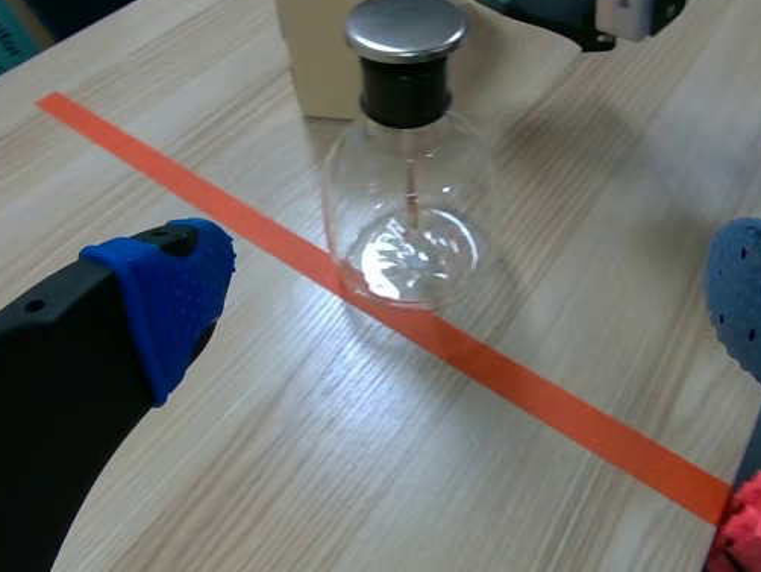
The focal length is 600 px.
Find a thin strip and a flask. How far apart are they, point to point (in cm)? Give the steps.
Thin strip: pixel (605, 436), depth ≈ 27.4 cm
Flask: pixel (410, 169), depth ≈ 26.9 cm
Gap across the image ≈ 15.2 cm
Depth gap = 27.4 - 26.9 = 0.5 cm
Distance = √(gap across the image² + depth gap²) = √(15.2² + 0.5²) = 15.2 cm
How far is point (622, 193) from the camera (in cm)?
36.8
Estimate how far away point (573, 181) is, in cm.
37.6
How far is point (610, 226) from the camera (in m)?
0.352
